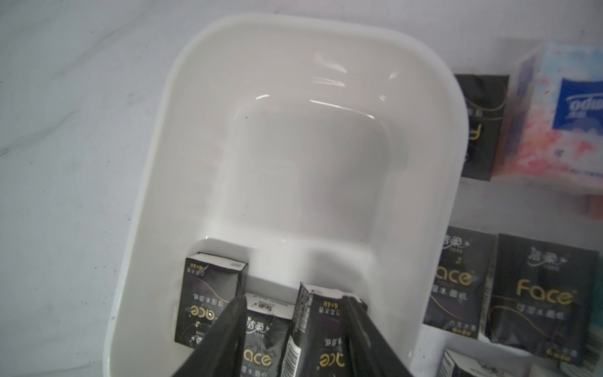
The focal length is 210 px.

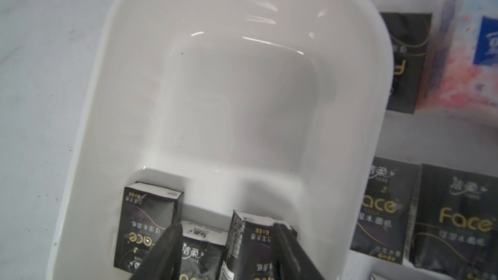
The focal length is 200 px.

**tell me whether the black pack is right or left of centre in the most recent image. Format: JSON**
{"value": "right"}

